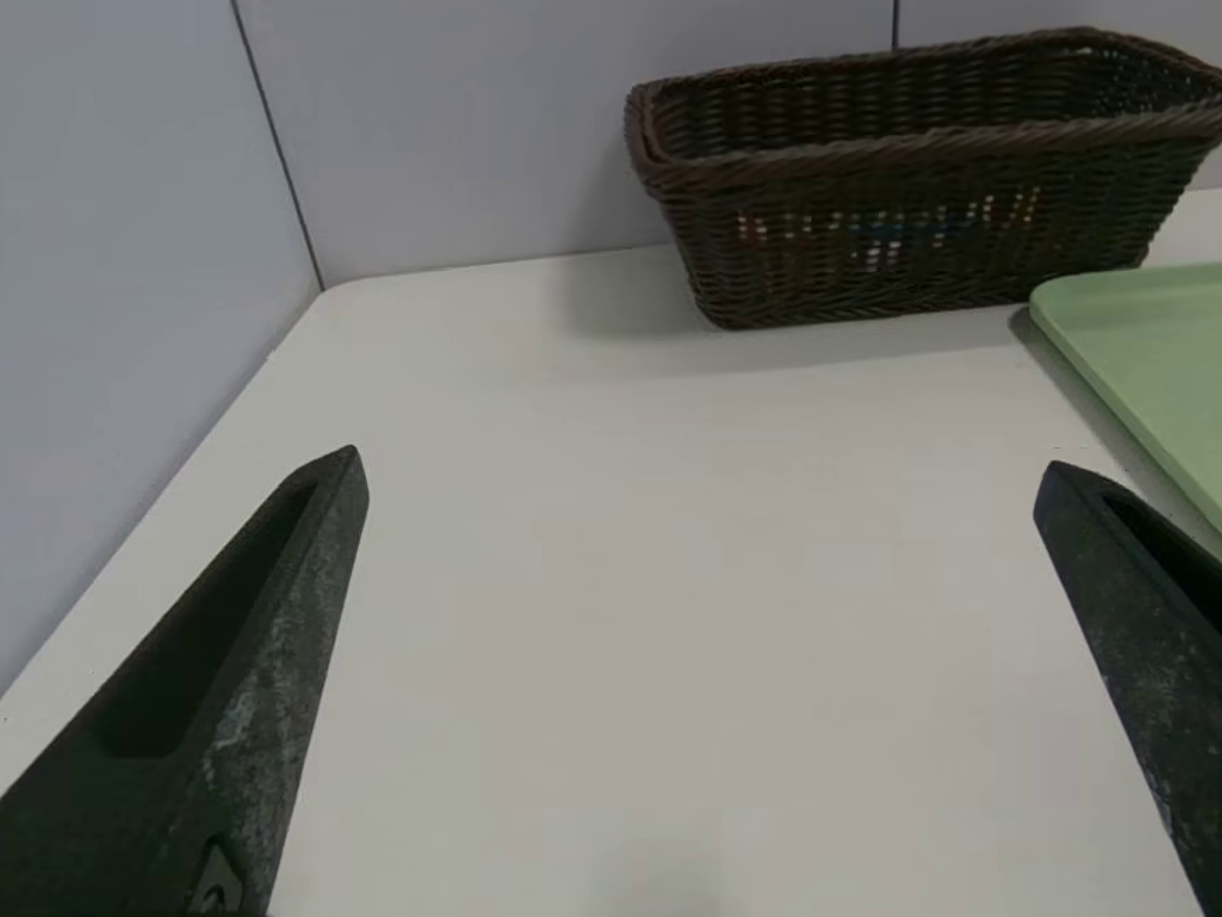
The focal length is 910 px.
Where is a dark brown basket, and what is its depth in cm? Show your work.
Location: (890, 184)
Edge pixels: (662, 210), (1216, 144)
Size in pixels = sqrt((1216 - 662)^2 + (210 - 144)^2) = 558 px
Real size: about 25.5 cm
Depth = focal length * real size / size in pixels = 910 * 25.5 / 558 = 41.6 cm
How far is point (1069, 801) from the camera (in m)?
0.231
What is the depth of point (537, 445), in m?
0.420
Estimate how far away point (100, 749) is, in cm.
7.4
